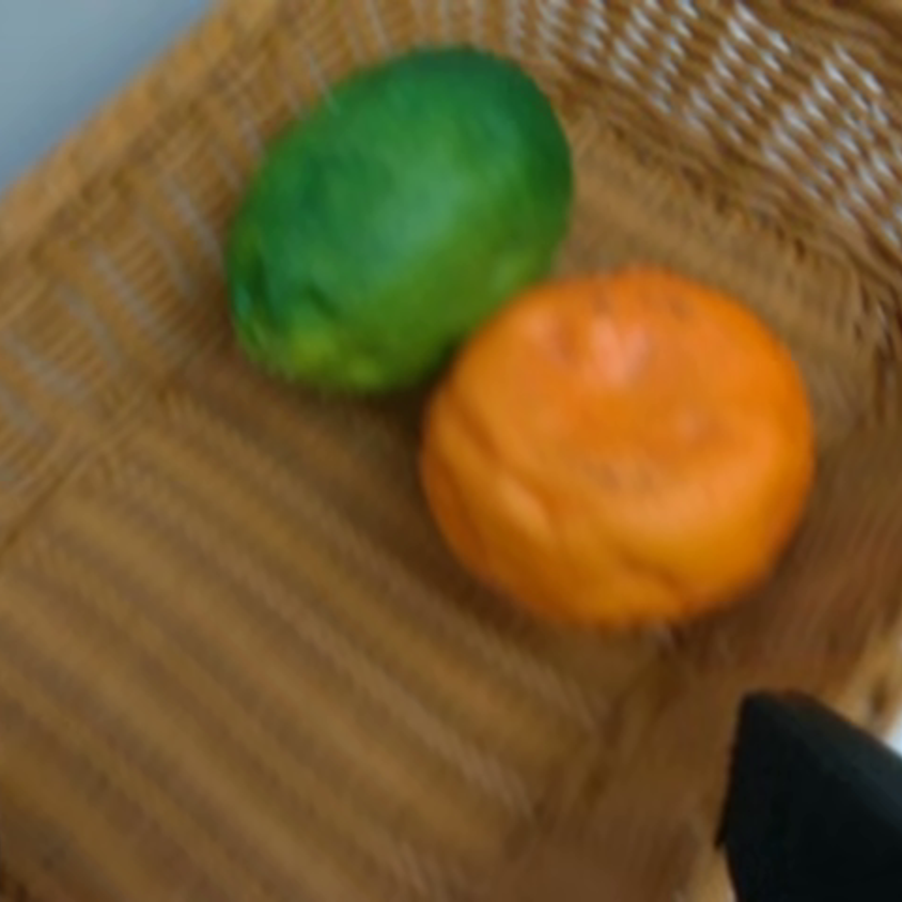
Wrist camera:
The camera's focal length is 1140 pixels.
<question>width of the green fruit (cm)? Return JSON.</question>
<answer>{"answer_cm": 5.5}</answer>
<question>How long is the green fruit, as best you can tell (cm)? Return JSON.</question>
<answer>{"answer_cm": 7.9}</answer>
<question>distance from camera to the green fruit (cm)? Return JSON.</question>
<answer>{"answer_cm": 21.2}</answer>
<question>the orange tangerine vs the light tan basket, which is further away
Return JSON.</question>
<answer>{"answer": "light tan basket"}</answer>
